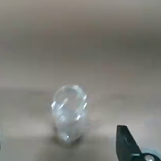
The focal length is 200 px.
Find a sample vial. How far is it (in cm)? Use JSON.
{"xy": [69, 113], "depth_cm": 20.4}
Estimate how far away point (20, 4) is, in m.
0.292
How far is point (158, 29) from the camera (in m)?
0.264
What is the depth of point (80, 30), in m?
0.263
